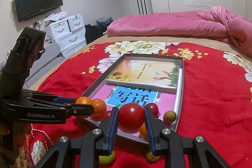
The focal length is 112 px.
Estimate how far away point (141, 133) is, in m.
0.168
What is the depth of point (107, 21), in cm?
200.5
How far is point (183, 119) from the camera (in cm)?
19.5
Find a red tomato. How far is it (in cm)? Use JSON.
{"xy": [131, 118], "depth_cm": 10.3}
